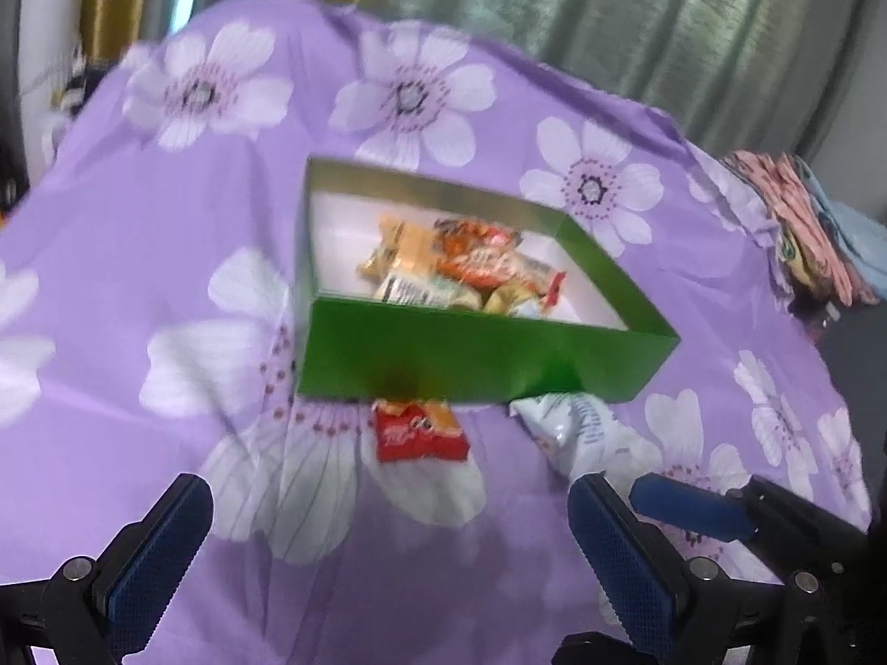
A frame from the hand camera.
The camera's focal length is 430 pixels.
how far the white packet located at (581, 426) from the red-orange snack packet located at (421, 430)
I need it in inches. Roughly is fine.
about 4 in
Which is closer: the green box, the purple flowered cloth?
the purple flowered cloth
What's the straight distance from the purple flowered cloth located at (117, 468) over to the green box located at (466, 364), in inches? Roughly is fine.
about 8 in
